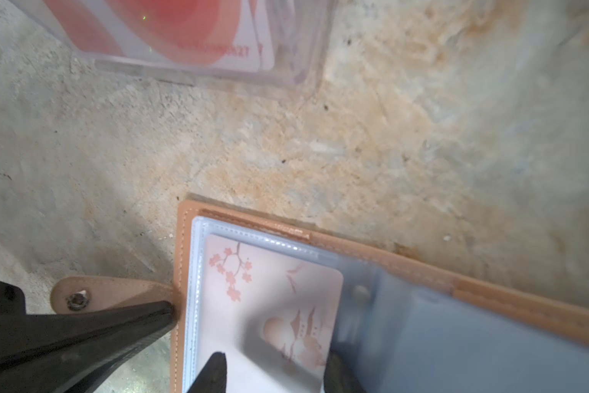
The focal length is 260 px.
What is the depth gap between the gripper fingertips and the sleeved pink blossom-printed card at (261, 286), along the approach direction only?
roughly 1.9cm
